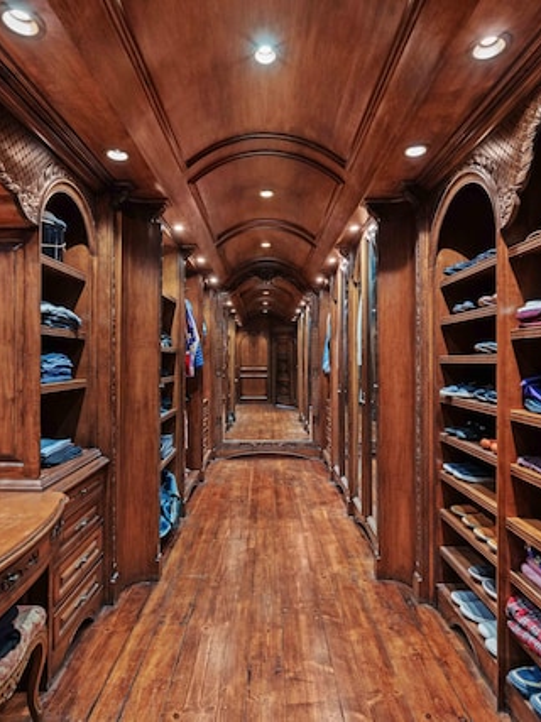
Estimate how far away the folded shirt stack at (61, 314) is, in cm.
226.6
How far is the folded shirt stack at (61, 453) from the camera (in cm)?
224.8
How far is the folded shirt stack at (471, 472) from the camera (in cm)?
237.2
